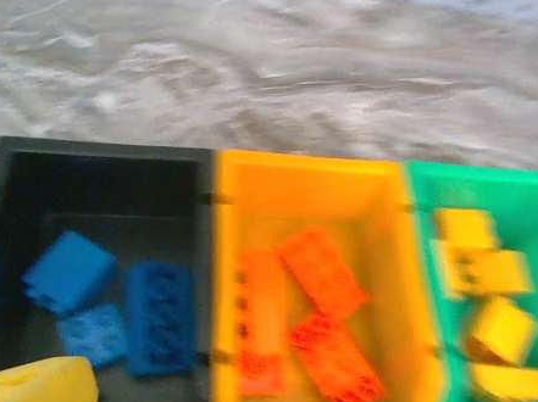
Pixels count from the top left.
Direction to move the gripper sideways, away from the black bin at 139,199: right.
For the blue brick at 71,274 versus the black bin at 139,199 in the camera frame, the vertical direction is down.
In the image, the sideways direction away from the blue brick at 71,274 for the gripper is right.
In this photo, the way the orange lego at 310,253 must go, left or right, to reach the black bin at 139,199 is left.
